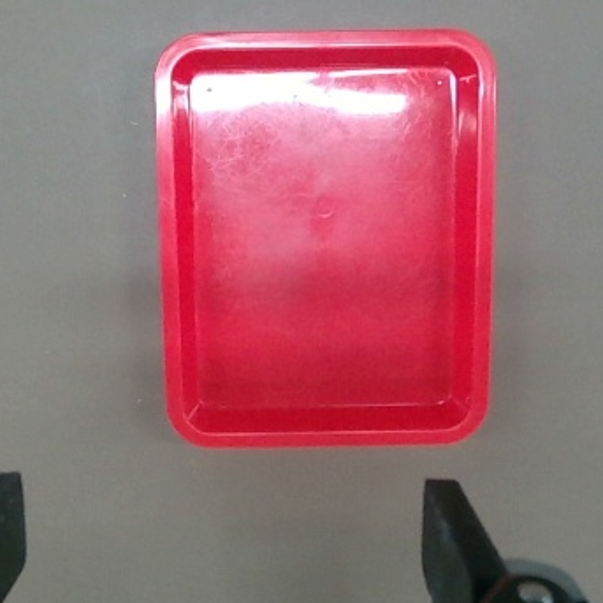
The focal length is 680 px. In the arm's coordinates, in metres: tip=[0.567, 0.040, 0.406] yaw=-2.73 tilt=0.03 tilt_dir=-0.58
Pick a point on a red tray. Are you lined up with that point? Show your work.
Red tray: pixel (327, 155)
Going straight down, the gripper lands at: (265, 271)
Gap right in the picture ≈ 0.051 m
Gap up in the picture ≈ 0.095 m
Picture right, in the arm's axes = (cos(yaw), sin(yaw)) = (cos(-2.73), sin(-2.73)) = (-0.916, -0.400)
Picture up, in the arm's axes = (-sin(yaw), cos(yaw)) = (0.400, -0.916)
Move = gap right × picture right + gap up × picture up = 0.051 × (-0.916, -0.400) + 0.095 × (0.400, -0.916) = (-0.009, -0.107) m
New position = tip + move = (0.567, 0.040) + (-0.009, -0.107) = (0.558, -0.067) m
Distance to move = √((-0.009)² + (-0.107)²) = 0.107 m
Lined up (within 0.02 m)? 0.107 ≥ 0.02, so no
